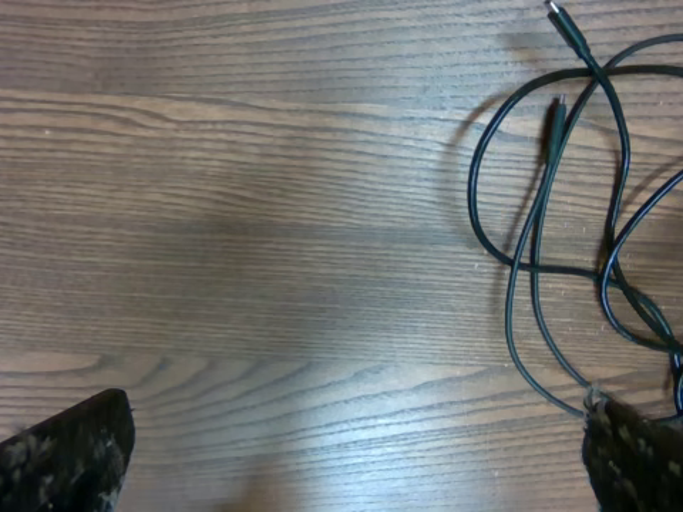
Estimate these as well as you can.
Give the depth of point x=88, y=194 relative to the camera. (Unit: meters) 0.289
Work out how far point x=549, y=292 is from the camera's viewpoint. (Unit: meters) 0.297
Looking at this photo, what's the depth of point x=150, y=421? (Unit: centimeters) 32.0
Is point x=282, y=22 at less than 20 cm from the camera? No.
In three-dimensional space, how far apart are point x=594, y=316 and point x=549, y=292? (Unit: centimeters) 3.6
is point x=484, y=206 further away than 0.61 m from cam No.
